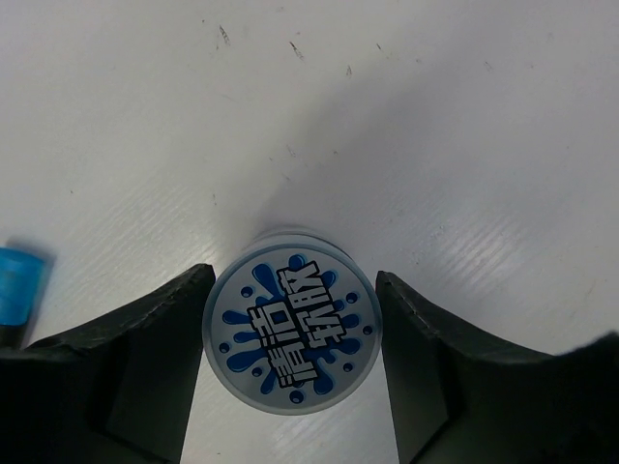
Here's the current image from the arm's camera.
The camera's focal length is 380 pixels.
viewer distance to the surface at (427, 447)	8 cm
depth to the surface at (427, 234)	20 cm
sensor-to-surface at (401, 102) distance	20 cm
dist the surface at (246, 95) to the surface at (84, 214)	10 cm
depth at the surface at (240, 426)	21 cm
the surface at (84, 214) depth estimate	19 cm
